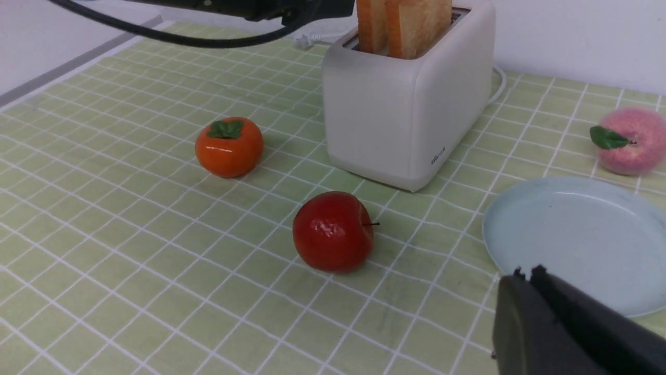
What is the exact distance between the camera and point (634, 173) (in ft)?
1.794

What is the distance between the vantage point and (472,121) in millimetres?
610

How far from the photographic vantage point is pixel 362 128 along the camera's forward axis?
521 millimetres

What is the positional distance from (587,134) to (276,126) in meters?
0.435

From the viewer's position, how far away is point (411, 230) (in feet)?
1.716

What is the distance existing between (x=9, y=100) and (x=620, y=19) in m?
1.055

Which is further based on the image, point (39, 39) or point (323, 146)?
point (39, 39)

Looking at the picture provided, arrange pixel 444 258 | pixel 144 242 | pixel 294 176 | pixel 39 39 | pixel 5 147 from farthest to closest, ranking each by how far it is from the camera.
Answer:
pixel 39 39 → pixel 5 147 → pixel 294 176 → pixel 144 242 → pixel 444 258

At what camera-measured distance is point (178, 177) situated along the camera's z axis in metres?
0.644

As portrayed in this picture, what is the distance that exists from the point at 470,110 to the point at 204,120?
1.368 feet

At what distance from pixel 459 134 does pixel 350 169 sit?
13.9 centimetres

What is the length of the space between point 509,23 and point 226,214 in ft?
1.720

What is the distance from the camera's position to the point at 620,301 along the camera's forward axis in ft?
1.393

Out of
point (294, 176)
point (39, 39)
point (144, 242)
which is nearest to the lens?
point (144, 242)

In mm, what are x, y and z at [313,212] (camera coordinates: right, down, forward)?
(-29, 16, 455)

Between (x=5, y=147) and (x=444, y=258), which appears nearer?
(x=444, y=258)

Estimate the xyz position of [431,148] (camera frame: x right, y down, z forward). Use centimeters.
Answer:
(9.6, -5.2, 51.4)

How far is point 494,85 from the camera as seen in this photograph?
2.459 ft

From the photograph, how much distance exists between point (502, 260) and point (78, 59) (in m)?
0.954

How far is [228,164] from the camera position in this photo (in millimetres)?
595

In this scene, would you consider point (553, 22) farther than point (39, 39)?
No

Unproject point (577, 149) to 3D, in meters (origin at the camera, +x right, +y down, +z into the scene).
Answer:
(0.299, -0.059, 0.604)

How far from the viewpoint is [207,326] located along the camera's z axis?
0.453 metres
